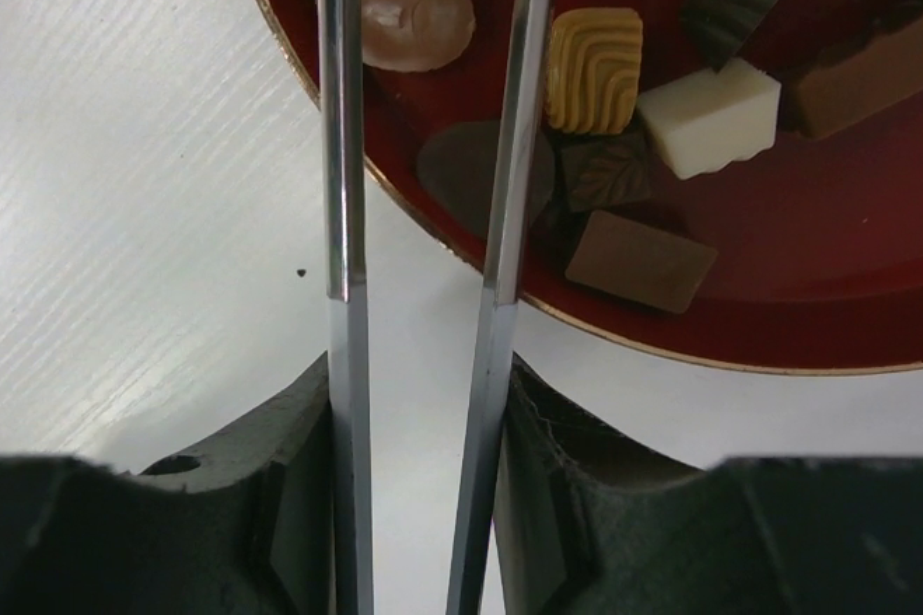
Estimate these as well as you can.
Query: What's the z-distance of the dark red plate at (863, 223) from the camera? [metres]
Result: 0.17
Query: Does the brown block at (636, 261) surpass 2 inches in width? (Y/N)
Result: N
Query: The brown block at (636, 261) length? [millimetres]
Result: 35
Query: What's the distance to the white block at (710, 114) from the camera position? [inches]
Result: 5
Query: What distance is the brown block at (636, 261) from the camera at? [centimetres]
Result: 16
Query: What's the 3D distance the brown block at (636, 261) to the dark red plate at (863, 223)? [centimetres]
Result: 7
